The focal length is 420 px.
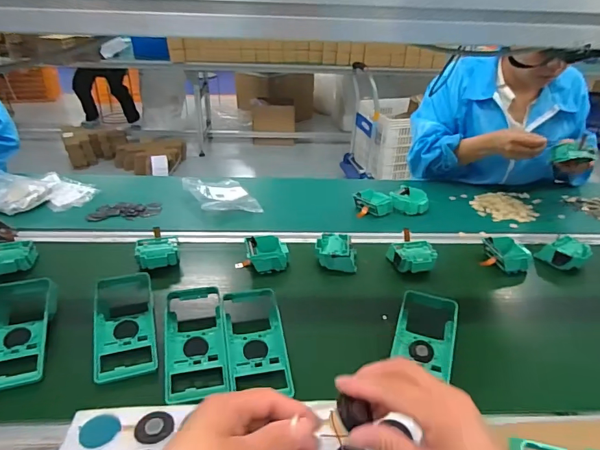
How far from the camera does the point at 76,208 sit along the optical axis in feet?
3.372

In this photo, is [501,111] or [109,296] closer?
[109,296]

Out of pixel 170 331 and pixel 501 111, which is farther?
pixel 501 111

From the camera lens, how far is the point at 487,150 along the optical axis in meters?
1.060

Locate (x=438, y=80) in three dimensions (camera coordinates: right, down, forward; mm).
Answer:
(386, -405, 1172)

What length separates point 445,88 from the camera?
1.171m

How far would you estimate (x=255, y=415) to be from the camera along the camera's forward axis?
0.286m

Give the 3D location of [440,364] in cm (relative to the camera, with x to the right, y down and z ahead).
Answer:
(19.6, 19.5, 58.7)

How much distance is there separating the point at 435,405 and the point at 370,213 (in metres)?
0.765

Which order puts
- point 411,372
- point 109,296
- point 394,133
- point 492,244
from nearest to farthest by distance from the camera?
point 411,372, point 109,296, point 492,244, point 394,133

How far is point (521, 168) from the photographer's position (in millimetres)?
1130

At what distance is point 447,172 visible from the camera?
47.01 inches

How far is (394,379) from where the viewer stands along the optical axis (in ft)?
0.962

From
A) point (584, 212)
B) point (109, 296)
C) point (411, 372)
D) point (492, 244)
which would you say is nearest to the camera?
point (411, 372)

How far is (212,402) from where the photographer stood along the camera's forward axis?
0.864ft

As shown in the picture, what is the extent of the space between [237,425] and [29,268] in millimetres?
719

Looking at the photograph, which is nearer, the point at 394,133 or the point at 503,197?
the point at 503,197

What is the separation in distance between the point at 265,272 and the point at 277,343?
0.214 meters

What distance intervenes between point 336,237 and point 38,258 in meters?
0.584

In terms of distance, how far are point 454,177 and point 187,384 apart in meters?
0.957

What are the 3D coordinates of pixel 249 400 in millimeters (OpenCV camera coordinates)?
(-34, 118, 280)

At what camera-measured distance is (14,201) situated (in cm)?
99.1

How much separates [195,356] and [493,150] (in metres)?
0.862
